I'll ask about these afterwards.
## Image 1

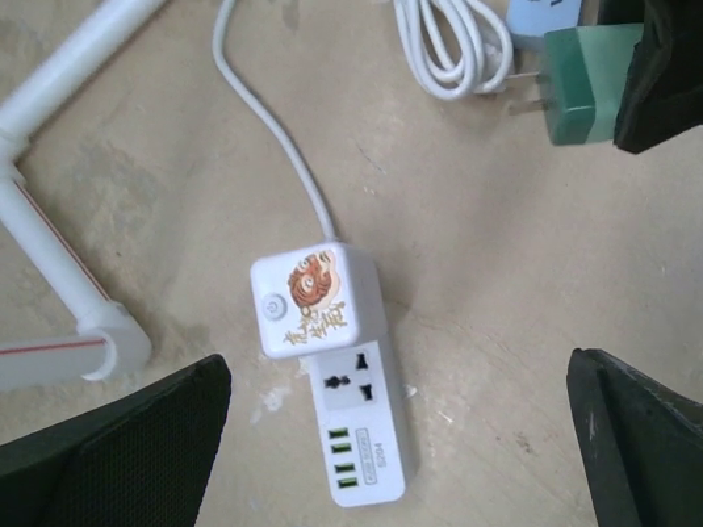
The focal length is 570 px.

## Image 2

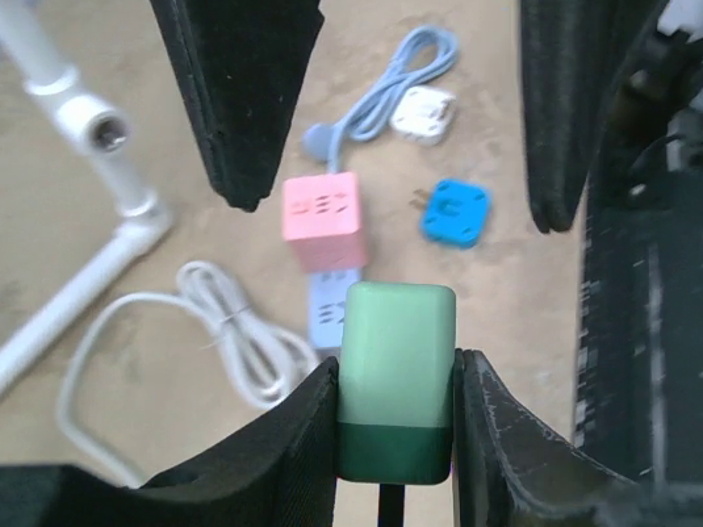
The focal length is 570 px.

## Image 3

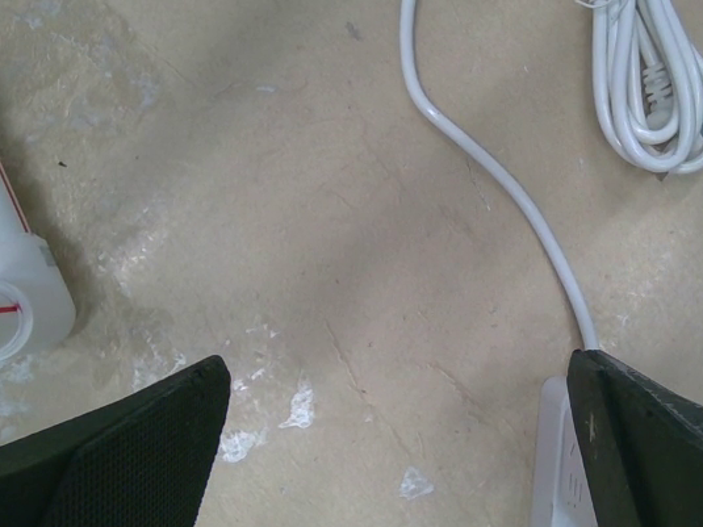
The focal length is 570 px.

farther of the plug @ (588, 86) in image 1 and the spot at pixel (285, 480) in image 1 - the spot at pixel (285, 480) in image 1
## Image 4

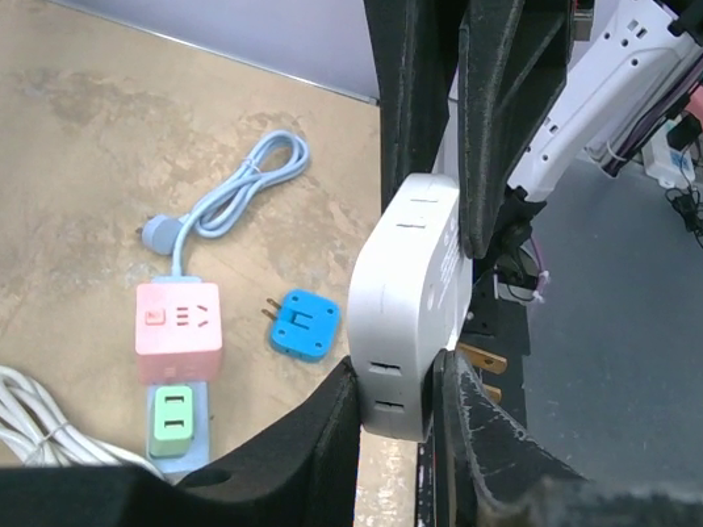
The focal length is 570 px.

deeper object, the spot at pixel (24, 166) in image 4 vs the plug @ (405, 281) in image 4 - the spot at pixel (24, 166) in image 4
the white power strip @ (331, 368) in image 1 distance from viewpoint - 14.2in
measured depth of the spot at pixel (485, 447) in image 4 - 3.2in
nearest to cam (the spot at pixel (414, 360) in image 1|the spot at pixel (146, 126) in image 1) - the spot at pixel (414, 360) in image 1
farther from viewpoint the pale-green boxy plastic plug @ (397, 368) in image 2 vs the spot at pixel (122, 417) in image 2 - the spot at pixel (122, 417) in image 2
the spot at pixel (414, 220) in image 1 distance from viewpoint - 15.0in
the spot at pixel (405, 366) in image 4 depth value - 4.8in
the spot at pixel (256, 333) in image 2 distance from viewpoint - 18.5in
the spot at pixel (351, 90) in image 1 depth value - 15.7in
